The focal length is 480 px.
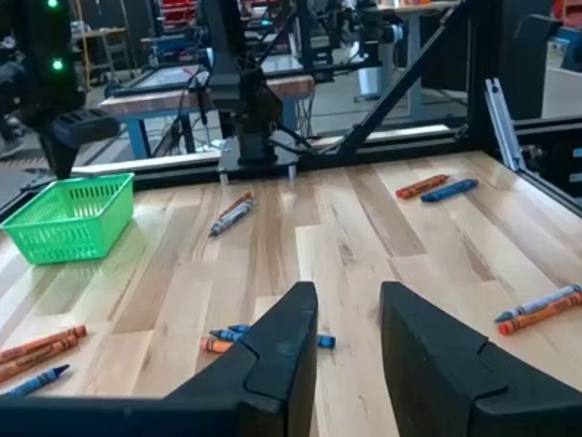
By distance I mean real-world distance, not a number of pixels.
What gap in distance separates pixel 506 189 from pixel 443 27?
0.263 metres

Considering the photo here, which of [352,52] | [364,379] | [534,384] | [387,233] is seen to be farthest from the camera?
[352,52]

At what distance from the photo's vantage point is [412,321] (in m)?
0.081

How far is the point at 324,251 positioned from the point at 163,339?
0.191 meters

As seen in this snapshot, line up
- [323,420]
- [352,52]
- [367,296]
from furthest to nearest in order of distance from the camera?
[352,52] → [367,296] → [323,420]

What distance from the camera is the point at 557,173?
76.5 centimetres

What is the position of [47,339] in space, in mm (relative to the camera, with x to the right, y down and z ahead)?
(-208, 103, 410)

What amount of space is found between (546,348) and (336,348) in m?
0.154

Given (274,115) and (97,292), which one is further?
(274,115)

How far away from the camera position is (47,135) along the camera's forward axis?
50.2cm

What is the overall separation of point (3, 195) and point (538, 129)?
3440 mm

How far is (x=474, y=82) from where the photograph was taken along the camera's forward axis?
2.351 ft

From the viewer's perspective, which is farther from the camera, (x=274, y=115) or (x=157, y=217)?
(x=274, y=115)

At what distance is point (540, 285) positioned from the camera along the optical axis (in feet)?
1.333

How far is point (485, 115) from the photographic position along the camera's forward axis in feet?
2.384

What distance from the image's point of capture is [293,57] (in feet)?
6.522

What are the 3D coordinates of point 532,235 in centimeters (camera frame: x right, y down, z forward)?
(25.5, 1.8, 49.0)

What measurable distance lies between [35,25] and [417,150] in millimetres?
542

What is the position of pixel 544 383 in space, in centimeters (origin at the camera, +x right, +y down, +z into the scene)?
(3.3, 2.2, 6.0)

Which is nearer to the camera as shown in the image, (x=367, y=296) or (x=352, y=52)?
(x=367, y=296)

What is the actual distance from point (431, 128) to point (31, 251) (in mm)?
646

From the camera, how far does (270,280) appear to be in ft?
1.539

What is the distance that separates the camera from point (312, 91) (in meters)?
1.747
